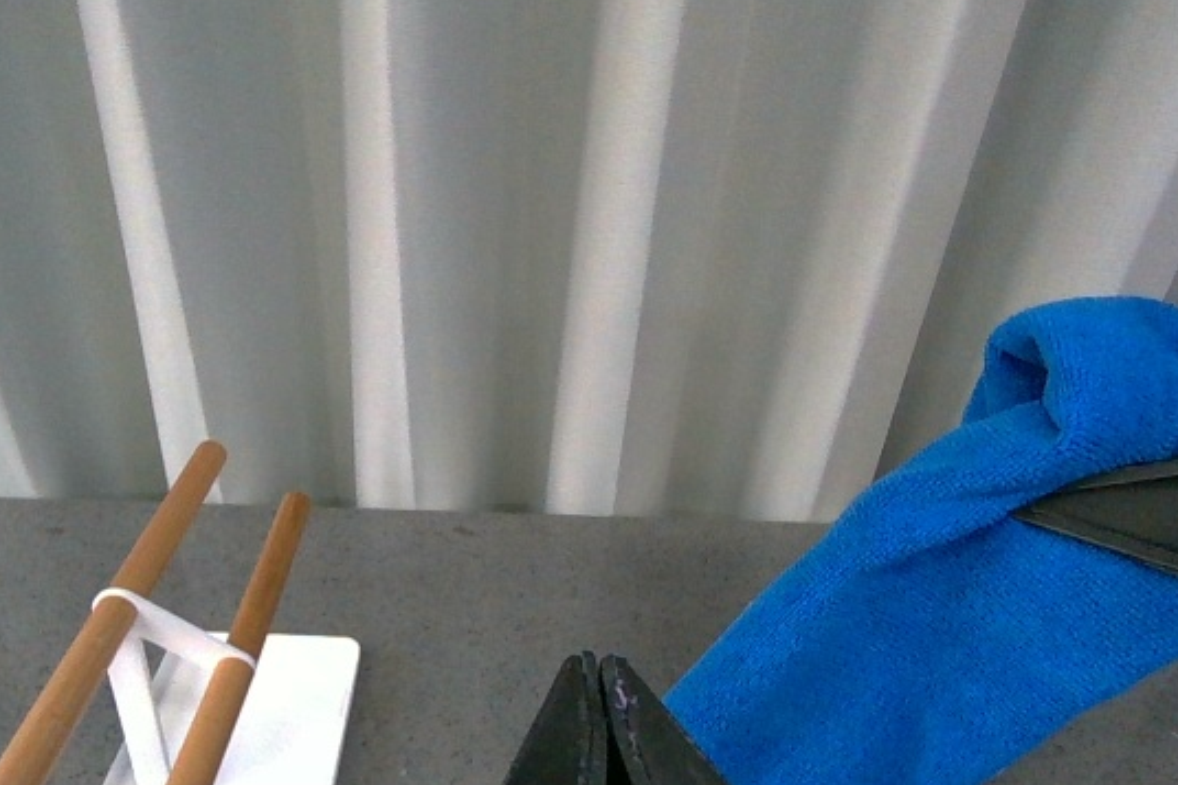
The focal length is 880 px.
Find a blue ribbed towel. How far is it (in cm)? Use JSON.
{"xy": [946, 629], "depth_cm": 23.3}
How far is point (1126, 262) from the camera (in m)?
0.549
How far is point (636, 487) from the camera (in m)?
0.660
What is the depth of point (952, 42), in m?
0.474
